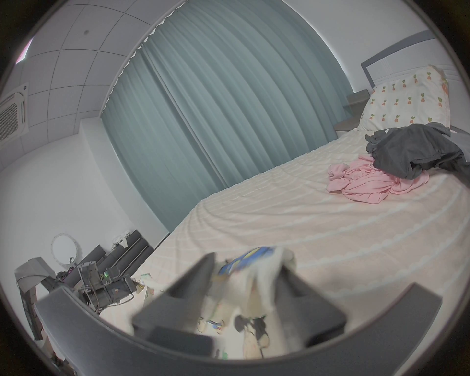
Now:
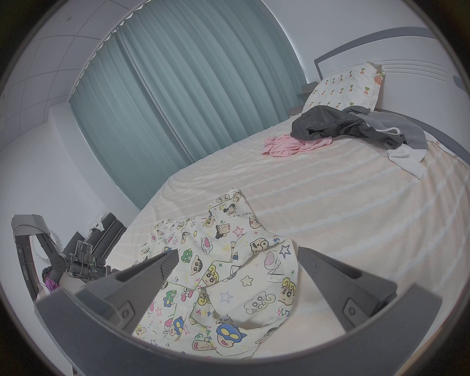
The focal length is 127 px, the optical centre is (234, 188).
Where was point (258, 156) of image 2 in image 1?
[324, 196]
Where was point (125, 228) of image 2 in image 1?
[150, 248]
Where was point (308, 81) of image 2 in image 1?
[355, 90]
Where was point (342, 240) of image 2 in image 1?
out of view
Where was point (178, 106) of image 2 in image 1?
[209, 123]
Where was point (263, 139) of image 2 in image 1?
[318, 165]
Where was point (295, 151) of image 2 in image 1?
[385, 194]
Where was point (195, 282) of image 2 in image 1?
out of view
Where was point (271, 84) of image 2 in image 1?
[313, 94]
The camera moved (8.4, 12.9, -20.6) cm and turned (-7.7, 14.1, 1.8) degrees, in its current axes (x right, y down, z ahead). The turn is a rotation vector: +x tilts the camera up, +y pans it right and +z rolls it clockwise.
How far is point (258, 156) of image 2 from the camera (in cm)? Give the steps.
Same point in image 1: (324, 196)
Lens distortion: too large to triangulate
Depth by eye ≈ 66.1 cm
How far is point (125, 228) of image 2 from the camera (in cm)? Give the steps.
Same point in image 1: (150, 248)
Lens distortion: too large to triangulate
Depth by eye ≈ 177.6 cm
